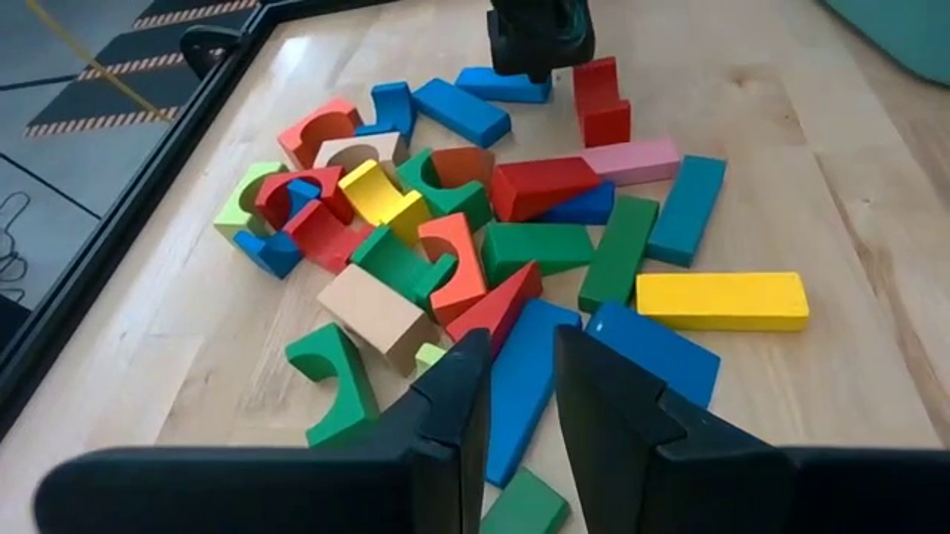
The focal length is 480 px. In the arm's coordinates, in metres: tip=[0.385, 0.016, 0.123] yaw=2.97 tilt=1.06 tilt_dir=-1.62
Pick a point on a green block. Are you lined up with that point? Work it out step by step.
Green block: pixel (618, 254)
Going straight down, the gripper lands at: (562, 495)
Error right in the picture ≈ 0.042 m
Error up in the picture ≈ 0.118 m
Picture right, in the arm's axes = (cos(yaw), sin(yaw)) = (cos(2.97), sin(2.97)) = (-0.985, 0.171)
Picture up, in the arm's axes = (-sin(yaw), cos(yaw)) = (-0.171, -0.985)
Move = error right · picture right + error up · picture up = 0.042 · (-0.985, 0.171) + 0.118 · (-0.171, -0.985) = (-0.062, -0.109) m
New position = tip + move = (0.385, 0.016) + (-0.062, -0.109) = (0.323, -0.093) m
Distance to move = √((-0.062)² + (-0.109)²) = 0.125 m
Lined up (within 0.02 m)? 0.125 ≥ 0.02, so no
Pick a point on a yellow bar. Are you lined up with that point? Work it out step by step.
Yellow bar: pixel (698, 301)
Going straight down, the gripper lands at: (562, 495)
Error right in the picture ≈ 0.074 m
Error up in the picture ≈ 0.083 m
Picture right, in the arm's axes = (cos(yaw), sin(yaw)) = (cos(2.97), sin(2.97)) = (-0.985, 0.171)
Picture up, in the arm's axes = (-sin(yaw), cos(yaw)) = (-0.171, -0.985)
Move = error right · picture right + error up · picture up = 0.074 · (-0.985, 0.171) + 0.083 · (-0.171, -0.985) = (-0.087, -0.069) m
New position = tip + move = (0.385, 0.016) + (-0.087, -0.069) = (0.298, -0.053) m
Distance to move = √((-0.087)² + (-0.069)²) = 0.111 m
Lined up (within 0.02 m)? 0.111 ≥ 0.02, so no
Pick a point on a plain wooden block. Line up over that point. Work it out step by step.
Plain wooden block: pixel (380, 318)
Going straight down, the gripper lands at: (562, 495)
Error right in the picture ≈ -0.083 m
Error up in the picture ≈ 0.086 m
Picture right, in the arm's axes = (cos(yaw), sin(yaw)) = (cos(2.97), sin(2.97)) = (-0.985, 0.171)
Picture up, in the arm's axes = (-sin(yaw), cos(yaw)) = (-0.171, -0.985)
Move = error right · picture right + error up · picture up = -0.083 · (-0.985, 0.171) + 0.086 · (-0.171, -0.985) = (0.067, -0.099) m
New position = tip + move = (0.385, 0.016) + (0.067, -0.099) = (0.452, -0.083) m
Distance to move = √(0.067² + (-0.099)²) = 0.120 m
Lined up before the move (within 0.02 m)? 0.120 ≥ 0.02, so no
